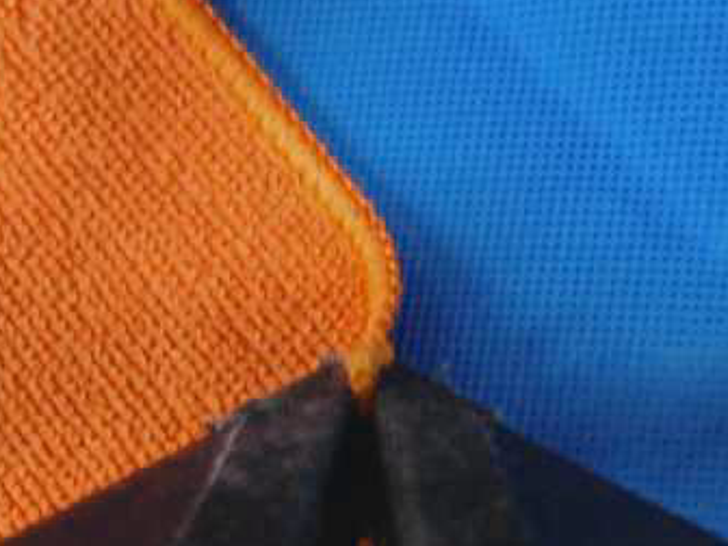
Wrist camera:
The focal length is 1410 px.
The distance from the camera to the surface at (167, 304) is eighteen centimetres.
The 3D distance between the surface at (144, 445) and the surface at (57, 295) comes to two centimetres.
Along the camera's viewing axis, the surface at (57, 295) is eighteen centimetres out.
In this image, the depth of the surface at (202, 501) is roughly ten centimetres.
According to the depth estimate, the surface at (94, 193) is eighteen centimetres from the camera.
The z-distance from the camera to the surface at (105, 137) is nineteen centimetres.
